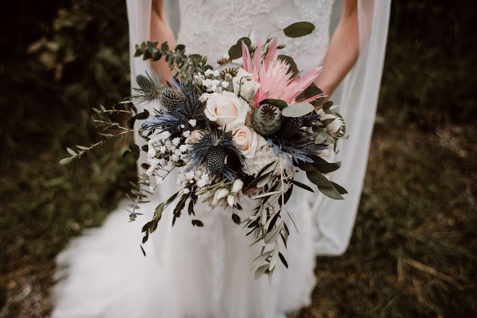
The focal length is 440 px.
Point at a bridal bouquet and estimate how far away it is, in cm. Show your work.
Position in the image: (230, 137)
Edge pixels: (96, 111), (338, 162)
Apparent span = sqrt((338 - 96)**2 + (162 - 111)**2) = 247 px
True span ~ 32.3 cm
Distance = focal length * true span / apparent span = 440 * 32.3 / 247 = 57.5 cm
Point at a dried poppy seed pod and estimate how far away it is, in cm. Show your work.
Position in the image: (266, 120)
Edge pixels: (264, 136), (268, 104)
Apparent span = sqrt((268 - 264)**2 + (136 - 104)**2) = 32 px
True span ~ 4.1 cm
Distance = focal length * true span / apparent span = 440 * 4.1 / 32 = 56.4 cm
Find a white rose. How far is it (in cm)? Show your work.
Position in the image: (226, 110)
Edge pixels: (205, 106), (246, 114)
Apparent span = sqrt((246 - 205)**2 + (114 - 106)**2) = 42 px
True span ~ 5.2 cm
Distance = focal length * true span / apparent span = 440 * 5.2 / 42 = 54.5 cm
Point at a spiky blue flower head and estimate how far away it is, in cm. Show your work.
Position in the image: (214, 152)
Edge pixels: (192, 145), (245, 163)
Apparent span = sqrt((245 - 192)**2 + (163 - 145)**2) = 56 px
True span ~ 7.0 cm
Distance = focal length * true span / apparent span = 440 * 7.0 / 56 = 55.0 cm
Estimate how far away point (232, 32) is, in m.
0.743
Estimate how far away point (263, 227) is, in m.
0.578
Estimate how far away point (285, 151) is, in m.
0.570
